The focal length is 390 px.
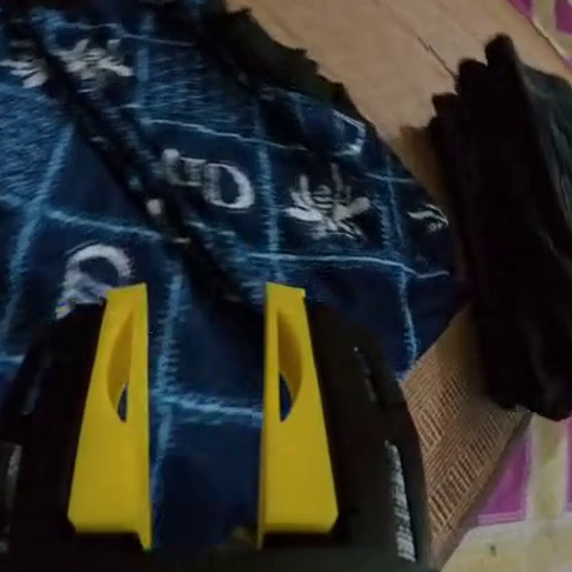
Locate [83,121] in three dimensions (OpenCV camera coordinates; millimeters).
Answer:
(-165, -140, 278)

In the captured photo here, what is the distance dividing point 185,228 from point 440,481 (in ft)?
1.114

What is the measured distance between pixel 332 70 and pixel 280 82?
0.172 meters

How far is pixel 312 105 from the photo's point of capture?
1.157 feet

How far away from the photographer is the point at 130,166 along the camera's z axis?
11.07 inches

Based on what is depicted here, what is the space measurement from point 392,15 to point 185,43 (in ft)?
1.587

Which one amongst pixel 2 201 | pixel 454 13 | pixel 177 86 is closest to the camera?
pixel 2 201

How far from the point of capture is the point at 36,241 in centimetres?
23.6

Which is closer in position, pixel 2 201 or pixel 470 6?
pixel 2 201

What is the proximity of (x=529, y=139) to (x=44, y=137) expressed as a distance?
0.448 metres

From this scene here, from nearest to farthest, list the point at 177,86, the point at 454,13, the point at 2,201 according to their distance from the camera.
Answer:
the point at 2,201 < the point at 177,86 < the point at 454,13

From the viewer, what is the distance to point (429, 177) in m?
0.483

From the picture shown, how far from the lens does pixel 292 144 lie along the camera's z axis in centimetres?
35.3

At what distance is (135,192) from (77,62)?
0.153 metres

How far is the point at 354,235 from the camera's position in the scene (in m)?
0.341

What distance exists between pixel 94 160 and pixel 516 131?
0.403m

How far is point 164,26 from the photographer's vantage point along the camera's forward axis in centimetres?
35.1

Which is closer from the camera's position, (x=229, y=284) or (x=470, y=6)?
(x=229, y=284)

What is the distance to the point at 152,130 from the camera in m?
0.297

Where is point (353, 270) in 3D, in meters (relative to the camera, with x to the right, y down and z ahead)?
(0.057, -0.013, 0.330)

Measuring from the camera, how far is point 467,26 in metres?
0.805

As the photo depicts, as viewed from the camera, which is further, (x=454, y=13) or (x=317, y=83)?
(x=454, y=13)

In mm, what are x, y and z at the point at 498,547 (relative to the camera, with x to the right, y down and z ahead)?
(261, 295, 362)
